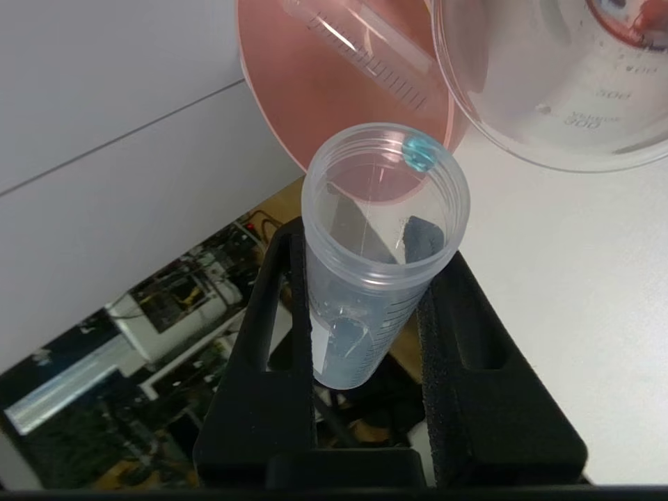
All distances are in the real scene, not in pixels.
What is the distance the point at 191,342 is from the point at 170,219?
2.300 metres

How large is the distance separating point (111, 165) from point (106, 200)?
2.06 inches

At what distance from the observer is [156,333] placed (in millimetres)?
2681

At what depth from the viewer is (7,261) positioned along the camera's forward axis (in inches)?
15.41

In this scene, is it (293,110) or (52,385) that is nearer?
(293,110)

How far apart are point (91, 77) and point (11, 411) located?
3.211 metres

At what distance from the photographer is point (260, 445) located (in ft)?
0.222

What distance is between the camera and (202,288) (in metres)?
2.825

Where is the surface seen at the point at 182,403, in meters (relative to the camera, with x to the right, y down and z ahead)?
(-0.894, 0.900, 2.622)

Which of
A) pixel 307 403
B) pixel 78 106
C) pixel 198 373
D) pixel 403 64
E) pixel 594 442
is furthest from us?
pixel 198 373

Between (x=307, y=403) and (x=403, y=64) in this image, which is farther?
(x=403, y=64)

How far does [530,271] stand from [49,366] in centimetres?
327.4

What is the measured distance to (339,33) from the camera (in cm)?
25.6

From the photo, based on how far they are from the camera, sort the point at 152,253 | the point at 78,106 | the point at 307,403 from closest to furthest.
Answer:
the point at 307,403
the point at 78,106
the point at 152,253

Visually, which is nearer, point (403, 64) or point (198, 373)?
point (403, 64)

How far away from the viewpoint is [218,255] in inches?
115.46

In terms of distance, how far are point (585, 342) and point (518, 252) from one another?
3.02 inches

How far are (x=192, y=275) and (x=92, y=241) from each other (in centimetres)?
247.7

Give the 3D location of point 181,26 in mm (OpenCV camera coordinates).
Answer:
(-113, -166, 326)

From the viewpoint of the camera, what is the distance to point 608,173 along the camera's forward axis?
0.236 m

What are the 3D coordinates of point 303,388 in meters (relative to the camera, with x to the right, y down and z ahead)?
(-0.005, 0.024, 0.077)

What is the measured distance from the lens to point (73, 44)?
27.2 centimetres

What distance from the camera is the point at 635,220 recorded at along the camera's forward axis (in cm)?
23.9
